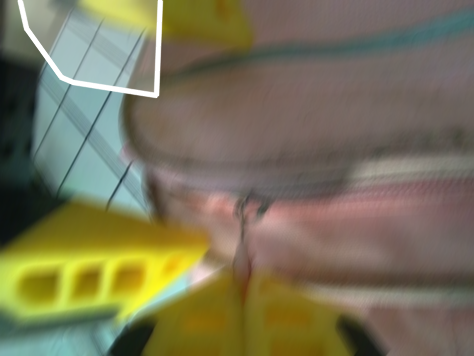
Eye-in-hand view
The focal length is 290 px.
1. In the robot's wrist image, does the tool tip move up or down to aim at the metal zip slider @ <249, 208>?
up
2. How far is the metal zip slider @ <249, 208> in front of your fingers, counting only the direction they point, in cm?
around 2.2 centimeters
